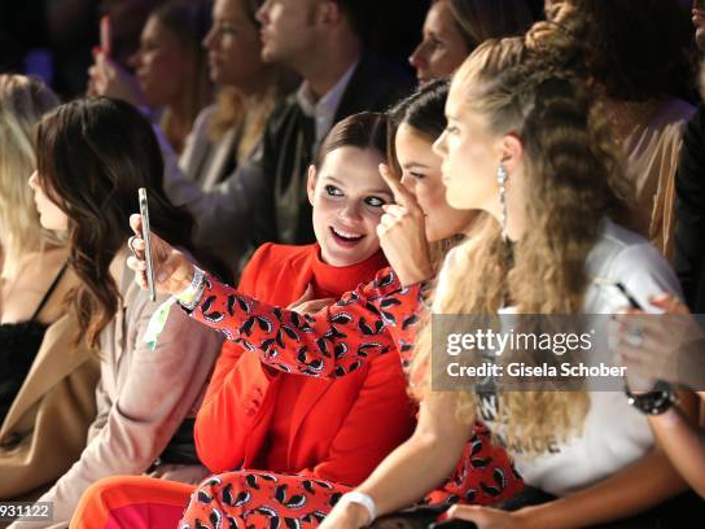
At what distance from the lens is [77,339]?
6834 millimetres

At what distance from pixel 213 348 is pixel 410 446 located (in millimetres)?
1573

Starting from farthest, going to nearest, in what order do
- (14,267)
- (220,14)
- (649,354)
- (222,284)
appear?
(220,14) → (14,267) → (222,284) → (649,354)

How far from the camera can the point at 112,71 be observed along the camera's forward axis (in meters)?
9.52

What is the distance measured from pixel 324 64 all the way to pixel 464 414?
3.74 m

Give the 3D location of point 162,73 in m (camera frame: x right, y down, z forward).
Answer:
(-0.69, -0.69, 10.88)

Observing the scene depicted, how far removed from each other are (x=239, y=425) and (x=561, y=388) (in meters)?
0.95

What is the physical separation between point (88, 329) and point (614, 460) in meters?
2.30

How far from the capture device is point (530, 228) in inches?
183

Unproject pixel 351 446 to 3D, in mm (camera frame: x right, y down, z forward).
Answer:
(-1, 328, 5414)

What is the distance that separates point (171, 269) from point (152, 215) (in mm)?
1284

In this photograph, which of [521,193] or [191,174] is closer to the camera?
[521,193]

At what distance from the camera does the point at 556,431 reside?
4.68 metres

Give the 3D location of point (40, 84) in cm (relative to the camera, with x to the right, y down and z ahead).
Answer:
(-79, -45, 761)

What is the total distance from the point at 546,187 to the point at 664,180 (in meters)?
1.49

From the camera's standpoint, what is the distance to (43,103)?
7.52 m

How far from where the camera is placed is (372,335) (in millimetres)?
5324

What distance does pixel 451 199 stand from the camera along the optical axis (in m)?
4.86

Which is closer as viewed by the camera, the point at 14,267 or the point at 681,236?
the point at 681,236

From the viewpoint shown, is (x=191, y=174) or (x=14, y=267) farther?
(x=191, y=174)

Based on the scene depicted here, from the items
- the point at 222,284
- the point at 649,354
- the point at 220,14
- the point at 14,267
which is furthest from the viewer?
the point at 220,14

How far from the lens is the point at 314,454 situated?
549 cm

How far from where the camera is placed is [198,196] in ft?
29.3
